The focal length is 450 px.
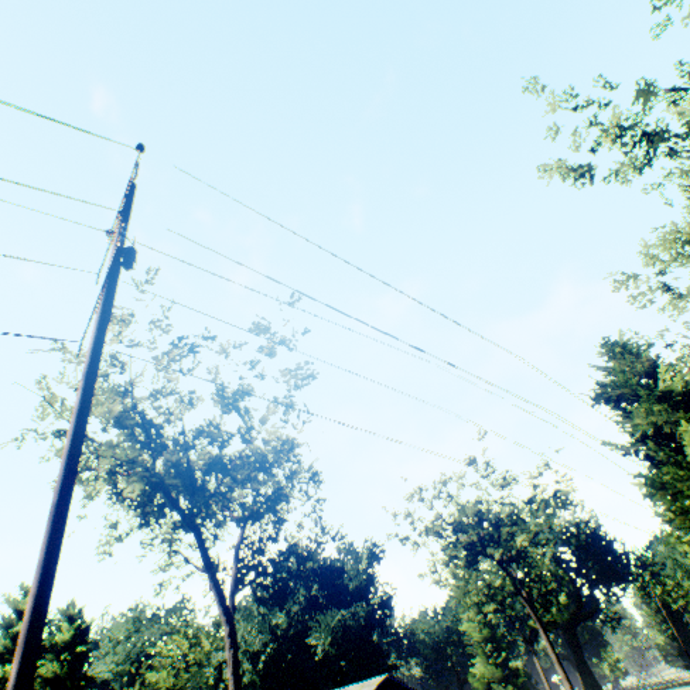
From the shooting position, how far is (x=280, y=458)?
738 inches

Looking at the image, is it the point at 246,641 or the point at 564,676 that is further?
the point at 246,641

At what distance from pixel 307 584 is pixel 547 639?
2790cm

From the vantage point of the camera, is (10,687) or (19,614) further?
(19,614)

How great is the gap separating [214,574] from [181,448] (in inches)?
274

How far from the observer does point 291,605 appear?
5822 centimetres

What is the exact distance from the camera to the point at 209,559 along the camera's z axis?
2194 cm

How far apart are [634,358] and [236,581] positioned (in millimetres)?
22093

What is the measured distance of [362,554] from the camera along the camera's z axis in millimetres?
58419

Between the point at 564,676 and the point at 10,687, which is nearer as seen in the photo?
the point at 10,687

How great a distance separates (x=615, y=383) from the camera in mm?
22324

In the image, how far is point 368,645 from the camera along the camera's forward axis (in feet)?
169

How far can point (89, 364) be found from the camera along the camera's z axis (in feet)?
18.3

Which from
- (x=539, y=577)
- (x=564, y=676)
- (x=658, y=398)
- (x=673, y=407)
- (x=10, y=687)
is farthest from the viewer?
(x=539, y=577)

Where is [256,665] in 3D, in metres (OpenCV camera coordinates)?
(-9.88, 35.48, 49.96)

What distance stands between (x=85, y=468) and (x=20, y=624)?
4369cm

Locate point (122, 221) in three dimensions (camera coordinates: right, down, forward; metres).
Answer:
(-3.81, -2.10, 7.61)

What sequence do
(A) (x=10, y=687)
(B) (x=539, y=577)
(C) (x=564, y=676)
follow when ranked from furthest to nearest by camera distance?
(B) (x=539, y=577) → (C) (x=564, y=676) → (A) (x=10, y=687)

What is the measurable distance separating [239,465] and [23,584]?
5402 centimetres

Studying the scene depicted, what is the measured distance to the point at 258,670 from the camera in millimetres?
49689

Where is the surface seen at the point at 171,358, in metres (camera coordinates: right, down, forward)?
(-8.33, 0.66, 21.47)

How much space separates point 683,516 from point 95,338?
2186cm

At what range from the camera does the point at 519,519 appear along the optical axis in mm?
43102
